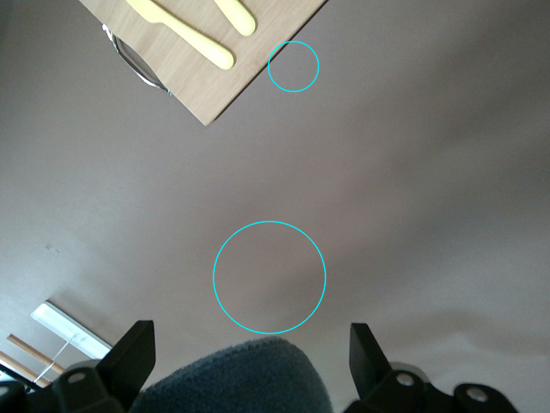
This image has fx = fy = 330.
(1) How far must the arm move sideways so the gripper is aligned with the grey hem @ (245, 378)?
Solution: 0.5 cm to the left.
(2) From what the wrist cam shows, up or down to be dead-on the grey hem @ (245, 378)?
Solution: Down.
